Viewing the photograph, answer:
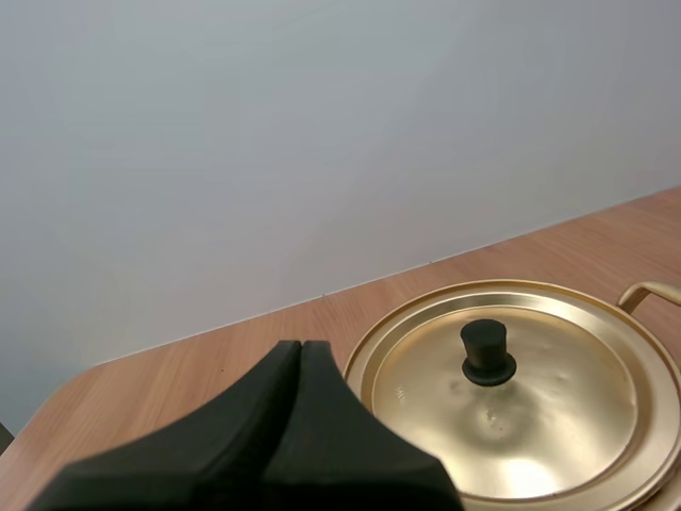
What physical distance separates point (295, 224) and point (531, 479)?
14.47 inches

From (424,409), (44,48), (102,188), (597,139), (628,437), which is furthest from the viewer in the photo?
(597,139)

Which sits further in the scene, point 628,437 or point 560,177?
point 560,177

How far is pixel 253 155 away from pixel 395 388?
12.25 inches

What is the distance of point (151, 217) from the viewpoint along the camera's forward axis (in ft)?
1.493

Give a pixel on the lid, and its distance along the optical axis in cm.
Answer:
(532, 416), 18.3 cm

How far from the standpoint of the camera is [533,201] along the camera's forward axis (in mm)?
503

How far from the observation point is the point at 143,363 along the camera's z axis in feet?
1.596

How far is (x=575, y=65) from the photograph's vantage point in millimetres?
448

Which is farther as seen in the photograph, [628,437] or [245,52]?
[245,52]

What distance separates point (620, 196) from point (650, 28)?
0.186m

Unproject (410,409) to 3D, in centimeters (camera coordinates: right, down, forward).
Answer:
(3.1, 7.8, 20.8)

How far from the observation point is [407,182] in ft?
1.564

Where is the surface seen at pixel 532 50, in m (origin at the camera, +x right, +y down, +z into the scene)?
(0.197, -0.218, 0.437)

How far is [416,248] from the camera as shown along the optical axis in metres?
0.510

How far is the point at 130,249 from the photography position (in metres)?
0.466

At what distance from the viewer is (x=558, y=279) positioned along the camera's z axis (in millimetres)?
409
